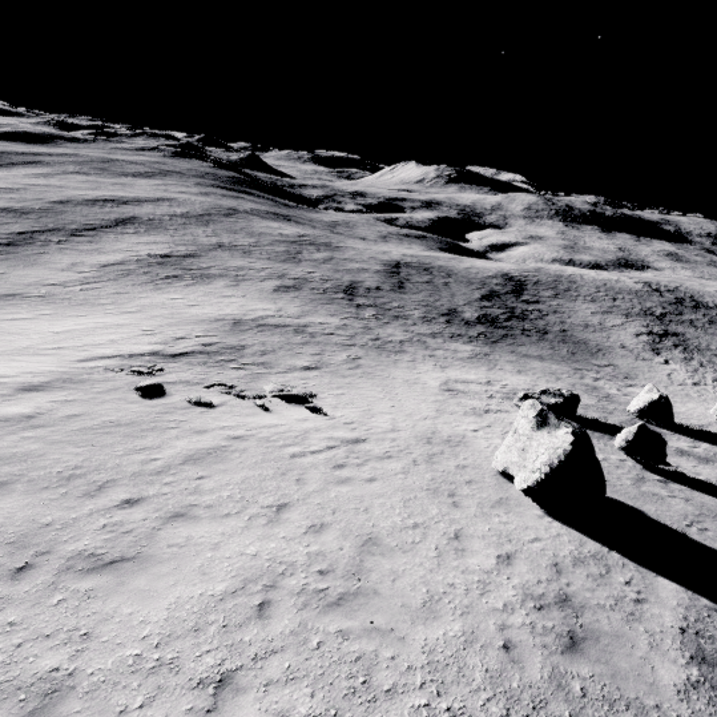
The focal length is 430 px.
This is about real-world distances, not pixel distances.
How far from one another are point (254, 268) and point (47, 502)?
148 feet

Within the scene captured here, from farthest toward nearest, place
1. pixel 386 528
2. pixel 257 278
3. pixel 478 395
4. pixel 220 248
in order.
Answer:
pixel 220 248, pixel 257 278, pixel 478 395, pixel 386 528

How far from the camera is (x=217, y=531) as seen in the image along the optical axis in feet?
28.7

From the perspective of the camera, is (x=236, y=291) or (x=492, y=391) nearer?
(x=492, y=391)

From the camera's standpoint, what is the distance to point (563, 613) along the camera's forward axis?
8.25 metres

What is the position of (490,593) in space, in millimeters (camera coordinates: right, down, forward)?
(2503, 4494, 8356)

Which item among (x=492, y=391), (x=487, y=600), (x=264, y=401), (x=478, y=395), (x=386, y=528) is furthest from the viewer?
(x=492, y=391)

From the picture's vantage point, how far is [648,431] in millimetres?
16277

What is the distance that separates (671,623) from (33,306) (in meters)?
40.4

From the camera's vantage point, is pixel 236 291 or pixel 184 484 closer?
pixel 184 484

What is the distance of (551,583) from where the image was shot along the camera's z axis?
8971 mm

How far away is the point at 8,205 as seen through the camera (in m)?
66.0

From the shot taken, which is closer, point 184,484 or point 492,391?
point 184,484

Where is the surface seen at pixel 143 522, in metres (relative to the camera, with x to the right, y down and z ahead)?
(-4.46, 3.36, 8.68)

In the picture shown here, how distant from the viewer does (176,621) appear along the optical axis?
658cm

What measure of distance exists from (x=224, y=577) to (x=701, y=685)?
8.18 metres

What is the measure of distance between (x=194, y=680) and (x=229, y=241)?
62783 millimetres

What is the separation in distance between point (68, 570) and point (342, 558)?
4.87 metres

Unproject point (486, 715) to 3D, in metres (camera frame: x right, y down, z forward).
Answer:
(1.77, 4.97, 6.13)

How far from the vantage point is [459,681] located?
257 inches

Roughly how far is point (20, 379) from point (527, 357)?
37.8 meters

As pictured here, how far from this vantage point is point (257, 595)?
289 inches

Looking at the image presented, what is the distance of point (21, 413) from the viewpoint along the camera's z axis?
42.6 feet
